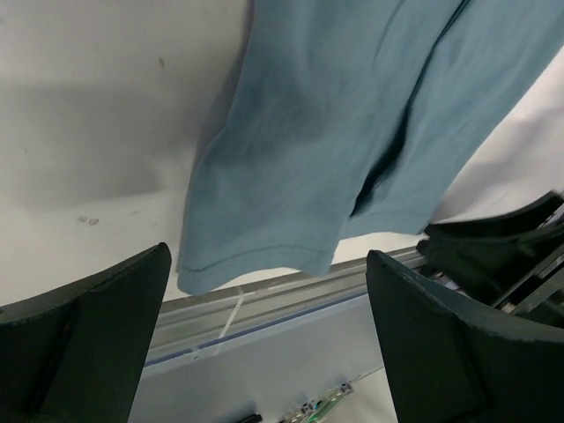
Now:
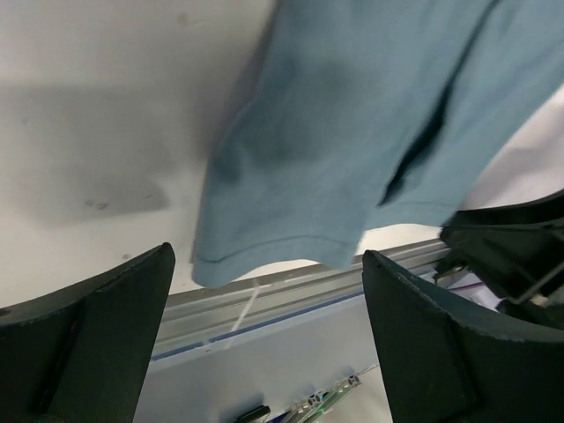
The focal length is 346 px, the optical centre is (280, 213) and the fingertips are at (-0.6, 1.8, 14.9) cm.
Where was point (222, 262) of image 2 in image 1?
[206, 271]
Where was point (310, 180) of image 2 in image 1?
[286, 193]
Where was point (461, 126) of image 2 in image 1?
[421, 144]
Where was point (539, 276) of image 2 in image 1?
[507, 286]
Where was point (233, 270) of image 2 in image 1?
[218, 279]
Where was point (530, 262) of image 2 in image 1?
[498, 273]
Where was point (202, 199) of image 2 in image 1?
[185, 213]
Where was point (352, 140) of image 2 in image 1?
[320, 158]
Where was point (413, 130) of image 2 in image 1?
[377, 149]
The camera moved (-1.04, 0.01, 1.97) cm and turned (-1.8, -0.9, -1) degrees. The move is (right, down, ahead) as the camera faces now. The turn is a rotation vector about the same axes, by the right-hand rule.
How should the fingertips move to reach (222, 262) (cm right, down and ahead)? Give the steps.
In image 1: (206, 271)
Lens distortion: small
With the camera's turn undone = (206, 271) rotated by (1.8, 0.9, 1) degrees = (211, 258)
Disparity in x = 211 - 222 = -11 px
Pixels from centre = 211 - 280 = -69 px
Depth = (focal length * move right - pixels from centre * move ahead) / disparity = (346 * (-1.04) - (-69) * 1.97) / (-11) = (-359.84 - (-135.93)) / (-11) = -223.91 / (-11) = 20.4 cm
Right of the camera = (x - centre x) * depth / focal length = (222 - 280) * 20.4 / 346 = -3.4 cm
Down from the camera = (y - centre y) * depth / focal length = (262 - 213) * 20.4 / 346 = 2.9 cm
Offset = (right, down, depth) - fingertips = (-3.4, 2.9, 20.4) - (-0.6, 1.8, 14.9) = (-2.8, 1.1, 5.5) cm
Between the fingers? no
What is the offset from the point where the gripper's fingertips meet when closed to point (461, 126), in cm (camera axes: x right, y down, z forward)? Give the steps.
In image 1: (421, 144)
Lens distortion: small
With the camera's turn undone = (421, 144) rotated by (1.8, 0.9, 1) degrees = (430, 135)
Disparity in x = 430 - 461 = -31 px
Pixels from centre = 430 - 280 = 150 px
Depth = (focal length * move right - pixels from centre * move ahead) / disparity = (346 * (-1.04) - 150 * 1.97) / (-31) = (-359.84 - 295.5) / (-31) = -655.34 / (-31) = 21.1 cm
Right of the camera = (x - centre x) * depth / focal length = (461 - 280) * 21.1 / 346 = 11.0 cm
Down from the camera = (y - centre y) * depth / focal length = (126 - 213) * 21.1 / 346 = -5.3 cm
Offset = (right, down, depth) - fingertips = (11.0, -5.3, 21.1) - (-0.6, 1.8, 14.9) = (11.6, -7.1, 6.2) cm
Between the fingers? no
